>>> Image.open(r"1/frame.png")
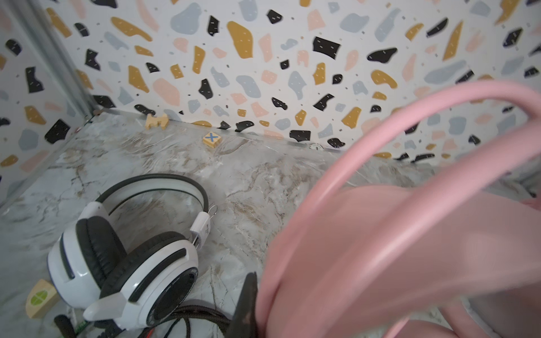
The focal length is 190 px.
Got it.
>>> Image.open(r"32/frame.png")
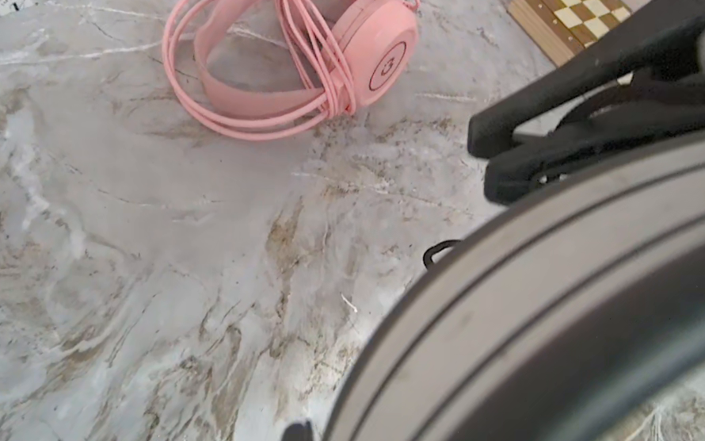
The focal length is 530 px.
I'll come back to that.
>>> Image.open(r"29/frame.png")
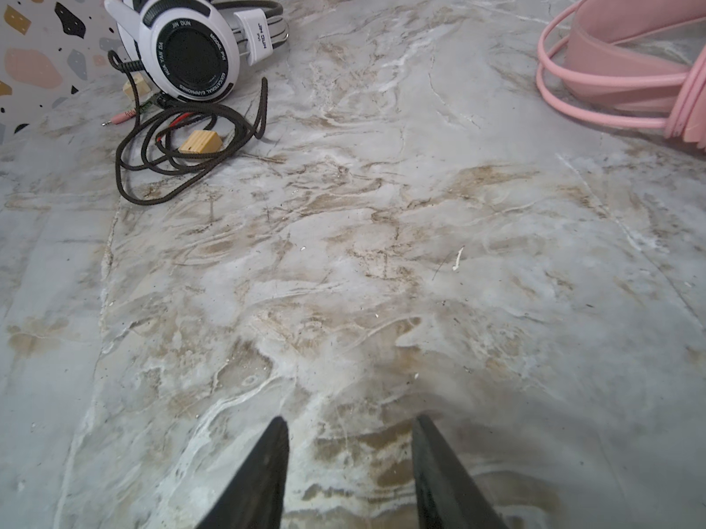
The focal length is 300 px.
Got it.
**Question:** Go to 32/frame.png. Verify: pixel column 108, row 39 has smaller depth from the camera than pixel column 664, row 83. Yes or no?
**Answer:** no

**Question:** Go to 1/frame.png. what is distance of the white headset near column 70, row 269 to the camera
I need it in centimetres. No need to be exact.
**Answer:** 18

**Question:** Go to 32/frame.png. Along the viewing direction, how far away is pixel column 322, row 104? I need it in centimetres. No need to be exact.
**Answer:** 47

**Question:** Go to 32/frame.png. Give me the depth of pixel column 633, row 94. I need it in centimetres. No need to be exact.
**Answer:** 17

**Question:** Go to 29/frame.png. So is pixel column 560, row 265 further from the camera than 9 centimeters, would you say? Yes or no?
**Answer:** yes

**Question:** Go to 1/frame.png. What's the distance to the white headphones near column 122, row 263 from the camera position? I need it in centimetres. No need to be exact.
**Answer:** 19

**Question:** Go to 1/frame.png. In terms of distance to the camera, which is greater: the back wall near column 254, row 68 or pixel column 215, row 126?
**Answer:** pixel column 215, row 126

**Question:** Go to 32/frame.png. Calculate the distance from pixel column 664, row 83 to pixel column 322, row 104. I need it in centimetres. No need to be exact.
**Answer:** 34

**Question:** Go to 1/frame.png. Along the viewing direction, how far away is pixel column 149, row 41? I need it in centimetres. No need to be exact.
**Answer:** 37

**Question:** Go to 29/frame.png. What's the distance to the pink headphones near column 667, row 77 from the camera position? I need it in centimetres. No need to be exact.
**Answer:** 18

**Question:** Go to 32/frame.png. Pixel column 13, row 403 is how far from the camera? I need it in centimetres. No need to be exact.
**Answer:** 35

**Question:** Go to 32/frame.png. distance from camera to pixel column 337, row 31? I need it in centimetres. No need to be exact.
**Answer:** 44

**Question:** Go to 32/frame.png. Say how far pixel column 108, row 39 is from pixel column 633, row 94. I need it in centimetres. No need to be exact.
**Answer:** 47

